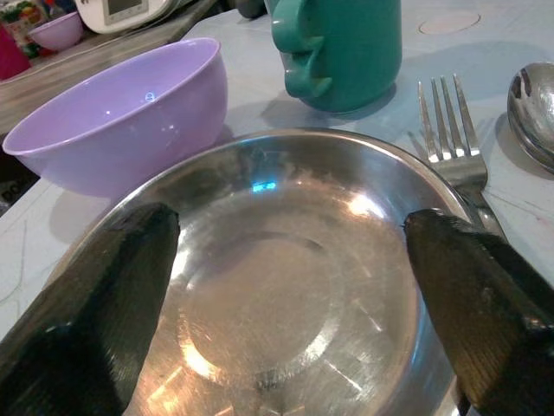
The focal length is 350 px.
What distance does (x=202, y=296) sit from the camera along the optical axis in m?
0.154

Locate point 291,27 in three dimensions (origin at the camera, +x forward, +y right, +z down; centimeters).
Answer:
(16.9, 0.6, -8.6)

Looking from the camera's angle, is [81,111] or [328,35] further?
[81,111]

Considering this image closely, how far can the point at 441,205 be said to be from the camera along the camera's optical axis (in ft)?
0.385

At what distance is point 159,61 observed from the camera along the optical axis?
0.263m

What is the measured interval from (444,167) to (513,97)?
0.051 metres

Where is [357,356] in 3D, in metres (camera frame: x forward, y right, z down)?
(0.118, 0.027, 0.051)

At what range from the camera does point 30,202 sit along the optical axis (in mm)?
286

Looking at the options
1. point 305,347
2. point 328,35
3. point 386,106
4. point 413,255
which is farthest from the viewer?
point 386,106

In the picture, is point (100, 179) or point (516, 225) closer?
point (516, 225)

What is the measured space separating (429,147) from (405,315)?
91 millimetres

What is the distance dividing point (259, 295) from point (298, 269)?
0.063 feet

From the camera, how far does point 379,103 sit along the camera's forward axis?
229 mm

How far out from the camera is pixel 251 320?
13.9 centimetres

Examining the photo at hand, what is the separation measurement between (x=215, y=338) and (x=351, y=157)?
95 mm

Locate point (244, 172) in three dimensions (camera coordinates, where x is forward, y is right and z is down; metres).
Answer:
(0.183, -0.017, -0.017)

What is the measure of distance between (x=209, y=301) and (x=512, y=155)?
150mm

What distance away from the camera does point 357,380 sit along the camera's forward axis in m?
0.112

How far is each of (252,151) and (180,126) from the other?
0.129 feet

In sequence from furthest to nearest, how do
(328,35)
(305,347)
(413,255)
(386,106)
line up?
(386,106) > (328,35) > (305,347) > (413,255)

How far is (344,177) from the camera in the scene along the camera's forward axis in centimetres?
16.1

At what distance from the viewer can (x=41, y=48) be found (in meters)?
0.981

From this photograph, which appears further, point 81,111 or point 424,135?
point 81,111
